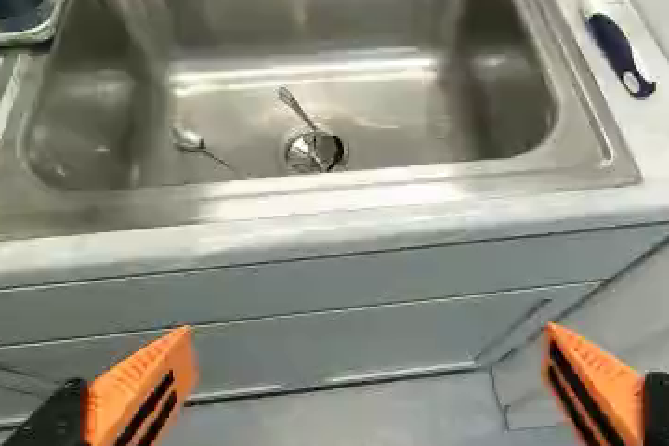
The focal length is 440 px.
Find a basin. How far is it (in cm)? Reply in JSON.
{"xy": [415, 39], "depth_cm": 73.2}
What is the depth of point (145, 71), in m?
0.67
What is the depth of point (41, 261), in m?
0.37
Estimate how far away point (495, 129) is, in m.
0.60
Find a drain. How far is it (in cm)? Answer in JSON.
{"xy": [313, 151], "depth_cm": 68.7}
